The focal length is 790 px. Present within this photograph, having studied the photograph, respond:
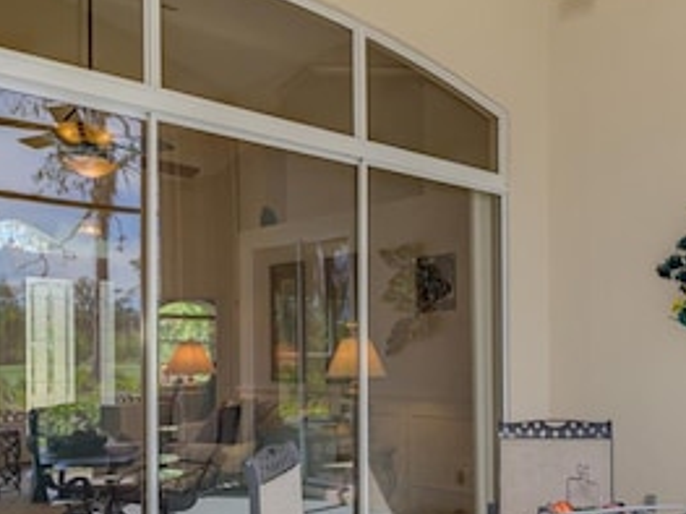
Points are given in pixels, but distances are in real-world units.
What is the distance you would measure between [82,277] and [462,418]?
102 inches

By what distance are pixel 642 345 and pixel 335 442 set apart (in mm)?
2202

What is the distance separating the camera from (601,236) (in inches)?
217

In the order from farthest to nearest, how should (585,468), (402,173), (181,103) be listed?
(402,173)
(181,103)
(585,468)

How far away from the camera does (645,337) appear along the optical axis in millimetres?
5133

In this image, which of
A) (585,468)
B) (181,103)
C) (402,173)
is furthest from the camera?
(402,173)

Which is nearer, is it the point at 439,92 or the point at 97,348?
the point at 97,348

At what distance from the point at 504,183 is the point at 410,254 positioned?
1015 millimetres

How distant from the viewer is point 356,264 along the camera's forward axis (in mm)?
4898

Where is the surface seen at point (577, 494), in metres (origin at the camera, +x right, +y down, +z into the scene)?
(0.91, 0.93, 2.92)

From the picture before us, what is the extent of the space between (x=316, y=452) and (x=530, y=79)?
3.20 m

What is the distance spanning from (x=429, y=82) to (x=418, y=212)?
2.88 ft

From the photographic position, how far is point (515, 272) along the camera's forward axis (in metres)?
5.68

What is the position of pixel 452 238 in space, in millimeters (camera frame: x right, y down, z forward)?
(764, -128, 5491)

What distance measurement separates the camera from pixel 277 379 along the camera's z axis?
15.0 ft

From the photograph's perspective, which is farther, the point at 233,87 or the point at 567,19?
the point at 567,19

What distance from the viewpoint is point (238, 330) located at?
442cm

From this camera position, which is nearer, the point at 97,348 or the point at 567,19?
the point at 97,348

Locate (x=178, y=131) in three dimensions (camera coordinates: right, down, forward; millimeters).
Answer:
(-766, -596, 4374)

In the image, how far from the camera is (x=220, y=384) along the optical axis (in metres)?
4.33

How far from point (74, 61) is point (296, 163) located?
1183mm

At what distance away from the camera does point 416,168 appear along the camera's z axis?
5.21m

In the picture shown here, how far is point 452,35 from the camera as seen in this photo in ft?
18.1
